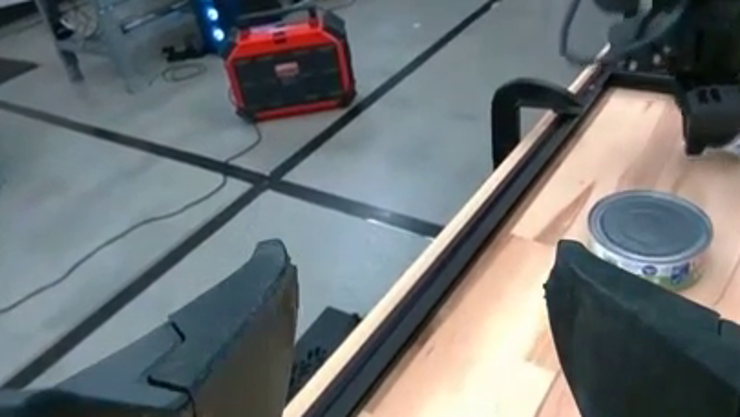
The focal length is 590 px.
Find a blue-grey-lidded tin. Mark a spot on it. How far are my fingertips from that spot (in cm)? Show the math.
Where the fingertips would meet: at (420, 276), depth ≈ 11.0 cm
Blue-grey-lidded tin: at (649, 229), depth ≈ 44.0 cm
Forward = object depth - fingertip depth = 44.0 - 11.0 = 33.0 cm
Right of the fingertips ≈ 20.2 cm
Down from the fingertips ≈ 2.3 cm
Total distance = sqrt(forward^2 + right^2 + down^2) = sqrt(33.0^2 + 20.2^2 + 2.3^2) = 38.8 cm
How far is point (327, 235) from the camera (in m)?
1.929
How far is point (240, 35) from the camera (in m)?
2.552
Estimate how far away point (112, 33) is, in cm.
306.7
